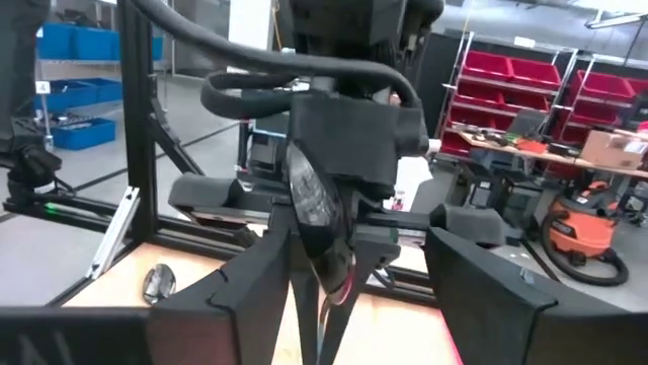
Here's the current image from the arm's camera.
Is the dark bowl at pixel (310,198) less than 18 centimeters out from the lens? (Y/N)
Y

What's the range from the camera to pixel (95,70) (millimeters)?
3554 millimeters

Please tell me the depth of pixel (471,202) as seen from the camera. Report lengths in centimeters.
264.3 centimeters

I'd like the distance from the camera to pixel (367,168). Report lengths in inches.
5.4 inches

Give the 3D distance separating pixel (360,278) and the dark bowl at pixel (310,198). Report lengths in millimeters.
80 millimeters

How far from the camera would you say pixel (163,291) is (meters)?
0.459 meters

